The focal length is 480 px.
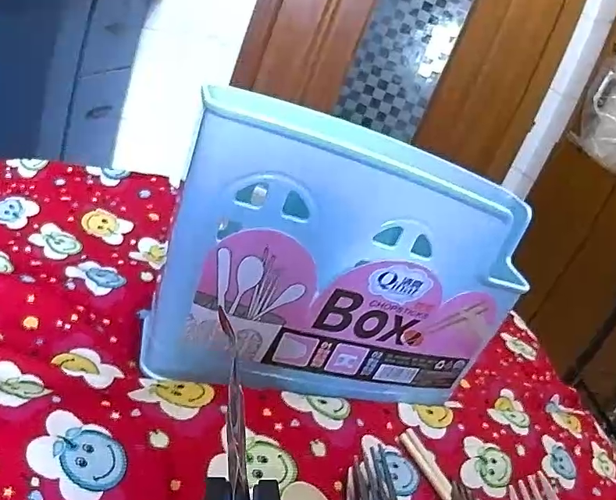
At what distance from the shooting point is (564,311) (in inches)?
39.65

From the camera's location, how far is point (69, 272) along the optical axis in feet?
0.897

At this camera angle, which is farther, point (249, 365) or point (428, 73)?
point (428, 73)

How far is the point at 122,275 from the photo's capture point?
0.297m

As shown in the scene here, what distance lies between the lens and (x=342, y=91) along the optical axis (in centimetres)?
137.5

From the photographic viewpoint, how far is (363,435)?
9.03 inches

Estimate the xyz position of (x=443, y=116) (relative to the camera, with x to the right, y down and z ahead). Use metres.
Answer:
(0.409, -0.417, 1.392)

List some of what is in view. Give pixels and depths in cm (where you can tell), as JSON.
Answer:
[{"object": "light blue utensil box", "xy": [335, 286], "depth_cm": 21.2}, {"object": "metal table knife", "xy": [233, 411]}]

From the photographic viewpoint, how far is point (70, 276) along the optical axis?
10.67 inches

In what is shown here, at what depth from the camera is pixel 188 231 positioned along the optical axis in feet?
0.654

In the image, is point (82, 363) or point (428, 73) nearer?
point (82, 363)

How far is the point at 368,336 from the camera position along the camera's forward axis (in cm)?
23.4

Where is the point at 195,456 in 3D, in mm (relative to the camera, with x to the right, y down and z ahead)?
(-45, 84, 179)

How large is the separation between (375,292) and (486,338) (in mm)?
92

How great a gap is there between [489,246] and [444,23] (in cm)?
129.4

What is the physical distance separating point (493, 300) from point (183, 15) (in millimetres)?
1325

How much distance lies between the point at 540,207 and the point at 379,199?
123.0cm

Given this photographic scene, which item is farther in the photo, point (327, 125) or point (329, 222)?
point (327, 125)
